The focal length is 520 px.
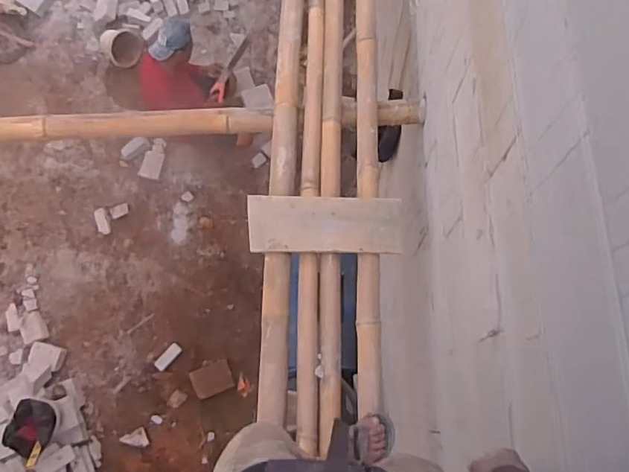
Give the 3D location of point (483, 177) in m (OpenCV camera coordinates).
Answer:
(0.338, -0.117, 1.044)

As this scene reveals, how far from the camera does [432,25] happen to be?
1539 millimetres

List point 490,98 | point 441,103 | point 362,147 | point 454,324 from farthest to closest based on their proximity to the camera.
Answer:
point 362,147 > point 441,103 > point 454,324 > point 490,98

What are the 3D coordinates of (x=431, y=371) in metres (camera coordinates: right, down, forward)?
(0.347, 0.401, 1.549)

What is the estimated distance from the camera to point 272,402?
1.357 m

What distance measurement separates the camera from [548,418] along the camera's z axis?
73.4 cm

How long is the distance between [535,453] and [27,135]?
1739mm

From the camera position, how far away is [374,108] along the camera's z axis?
1612mm

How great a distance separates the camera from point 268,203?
148.1cm

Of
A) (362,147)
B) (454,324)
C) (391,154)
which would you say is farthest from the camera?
(391,154)

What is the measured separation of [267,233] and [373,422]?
0.575 metres

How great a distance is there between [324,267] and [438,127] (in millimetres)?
512

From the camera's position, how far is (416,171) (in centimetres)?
177.7

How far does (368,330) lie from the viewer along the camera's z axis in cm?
145.4

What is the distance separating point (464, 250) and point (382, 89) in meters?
1.555

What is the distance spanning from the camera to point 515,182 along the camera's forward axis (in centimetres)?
86.7

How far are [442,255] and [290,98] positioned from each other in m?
0.666

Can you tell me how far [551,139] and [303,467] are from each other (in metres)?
0.530

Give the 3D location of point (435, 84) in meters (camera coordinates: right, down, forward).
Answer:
(0.351, -0.438, 1.508)

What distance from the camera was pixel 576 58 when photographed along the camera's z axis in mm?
641

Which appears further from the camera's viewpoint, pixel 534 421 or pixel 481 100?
pixel 481 100

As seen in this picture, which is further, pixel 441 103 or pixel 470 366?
pixel 441 103
